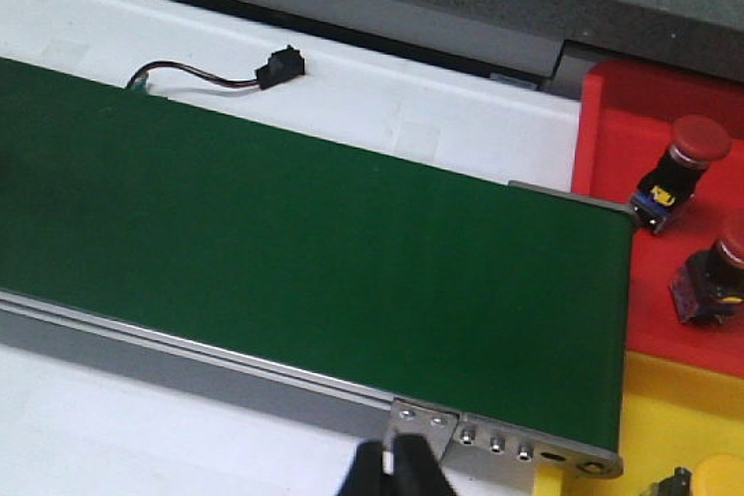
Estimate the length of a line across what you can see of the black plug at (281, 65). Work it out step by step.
Actual size ≈ 3.9 cm
Opposite edges: (256, 76), (302, 57)
Size in pixels = √((302 − 256)² + (76 − 57)²) = 50 px
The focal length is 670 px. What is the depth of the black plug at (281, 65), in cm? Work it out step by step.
Distance from the camera = focal length × actual size / size in pixels = 670 × 3.9 / 50 = 52.3 cm
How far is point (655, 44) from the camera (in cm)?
48.1
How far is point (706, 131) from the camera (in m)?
0.42
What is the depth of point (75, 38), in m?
0.53
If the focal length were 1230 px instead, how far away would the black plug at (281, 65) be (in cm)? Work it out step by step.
Distance from the camera = focal length × actual size / size in pixels = 1230 × 3.9 / 50 = 95.9 cm
